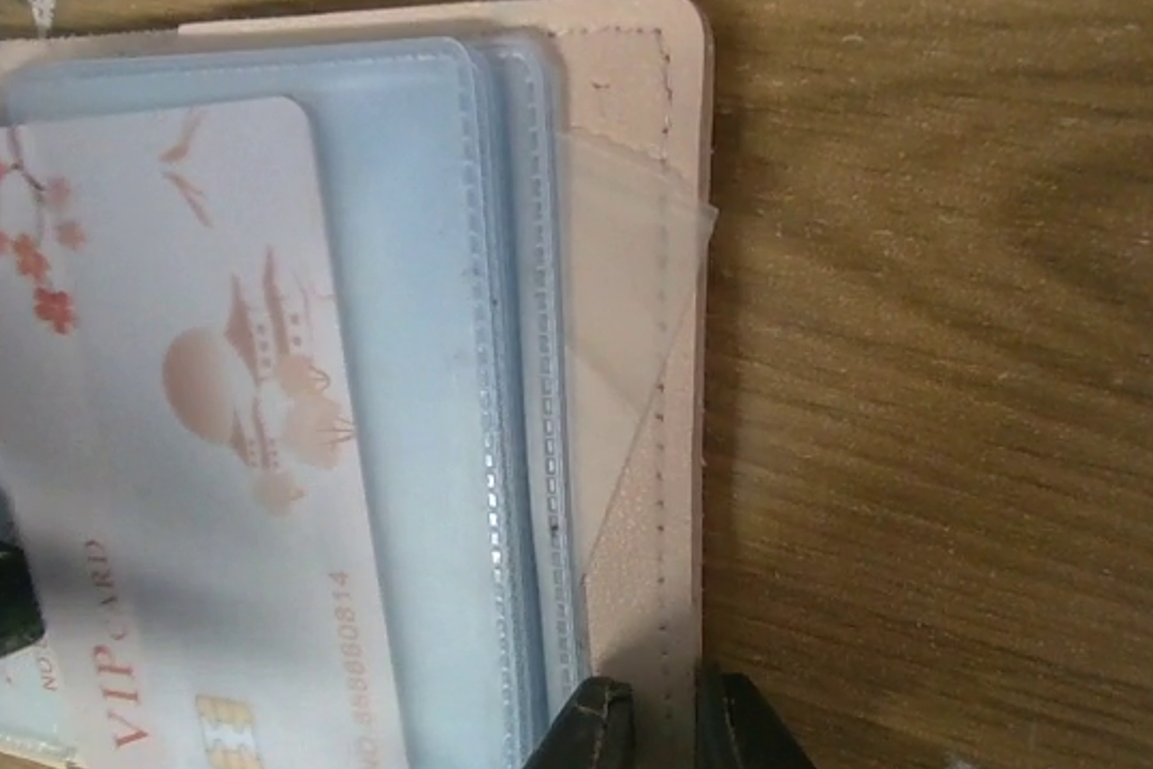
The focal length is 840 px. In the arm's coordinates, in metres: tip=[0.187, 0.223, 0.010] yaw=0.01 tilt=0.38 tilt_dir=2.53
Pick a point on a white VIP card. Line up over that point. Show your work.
White VIP card: pixel (159, 355)
Spot straight below the gripper: (666, 724)
Error right in the image ≈ -0.058 m
Error up in the image ≈ 0.042 m
Image right, in the arm's axes = (cos(yaw), sin(yaw)) = (cos(0.01), sin(0.01)) = (1.000, 0.010)
Image up, in the arm's axes = (-sin(yaw), cos(yaw)) = (-0.010, 1.000)
Move = error right · image right + error up · image up = -0.058 · (1.000, 0.010) + 0.042 · (-0.010, 1.000) = (-0.058, 0.041) m
Goal = tip + move = (0.187, 0.223) + (-0.058, 0.041) = (0.129, 0.264) m
Length of the move = √((-0.058)² + 0.041²) = 0.071 m
Lined up to begin with (within 0.02 m)? 0.071 ≥ 0.02, so no
